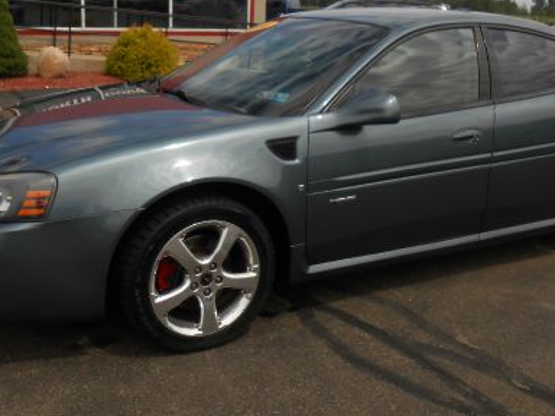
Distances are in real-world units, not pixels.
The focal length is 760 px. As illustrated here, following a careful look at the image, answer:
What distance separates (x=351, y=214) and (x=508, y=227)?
1.14 m

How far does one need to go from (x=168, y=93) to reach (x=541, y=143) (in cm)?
212

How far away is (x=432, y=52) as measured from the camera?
4.01 metres

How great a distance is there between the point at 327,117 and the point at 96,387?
1592 millimetres

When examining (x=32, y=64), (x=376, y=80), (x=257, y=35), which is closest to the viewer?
(x=376, y=80)

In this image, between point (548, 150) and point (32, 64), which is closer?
point (548, 150)

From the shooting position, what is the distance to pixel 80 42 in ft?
51.0

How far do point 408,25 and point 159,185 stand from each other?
168cm

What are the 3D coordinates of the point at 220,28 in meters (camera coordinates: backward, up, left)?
(-17.39, 4.14, 1.31)

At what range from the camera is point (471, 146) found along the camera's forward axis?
158 inches

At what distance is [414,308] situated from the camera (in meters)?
4.00

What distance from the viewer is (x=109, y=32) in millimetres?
15920

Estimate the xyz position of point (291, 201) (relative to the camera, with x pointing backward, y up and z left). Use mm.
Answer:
(-3519, 30, -64)

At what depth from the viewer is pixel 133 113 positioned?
146 inches

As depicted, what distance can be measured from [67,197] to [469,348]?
1.95 meters

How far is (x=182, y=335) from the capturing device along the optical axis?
3382mm

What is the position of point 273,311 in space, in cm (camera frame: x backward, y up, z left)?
(-393, -53, 2)

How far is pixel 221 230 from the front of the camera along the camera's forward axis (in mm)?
3390

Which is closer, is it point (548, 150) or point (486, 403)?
point (486, 403)

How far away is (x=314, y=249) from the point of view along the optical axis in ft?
12.1

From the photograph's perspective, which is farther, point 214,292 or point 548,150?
point 548,150

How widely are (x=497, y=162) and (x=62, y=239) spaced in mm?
2348

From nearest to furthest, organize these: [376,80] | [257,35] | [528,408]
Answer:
[528,408] → [376,80] → [257,35]
